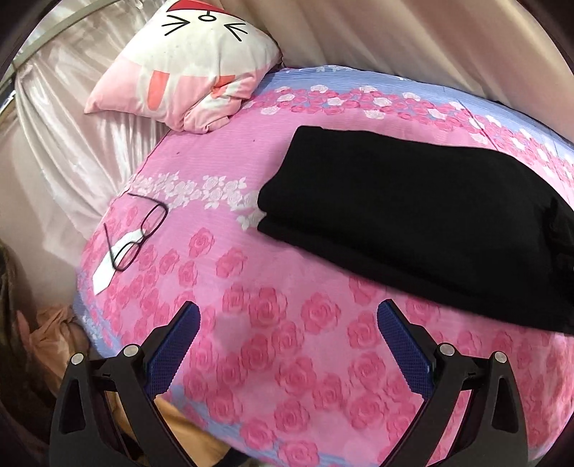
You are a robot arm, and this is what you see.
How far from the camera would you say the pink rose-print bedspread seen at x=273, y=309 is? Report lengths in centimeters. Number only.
20.1
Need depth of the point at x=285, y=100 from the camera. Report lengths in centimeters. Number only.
39.3
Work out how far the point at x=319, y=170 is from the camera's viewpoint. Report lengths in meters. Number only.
0.234
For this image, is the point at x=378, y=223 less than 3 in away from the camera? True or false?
False
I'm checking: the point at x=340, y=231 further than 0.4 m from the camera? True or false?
False
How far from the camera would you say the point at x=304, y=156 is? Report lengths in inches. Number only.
9.8
